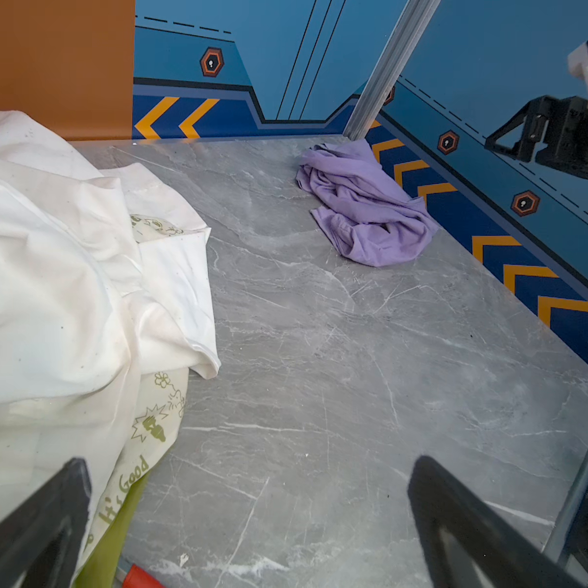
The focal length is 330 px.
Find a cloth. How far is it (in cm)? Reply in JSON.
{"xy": [377, 225], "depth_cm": 60.2}
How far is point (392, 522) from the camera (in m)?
0.31
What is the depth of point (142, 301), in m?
0.29
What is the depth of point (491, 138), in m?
0.46
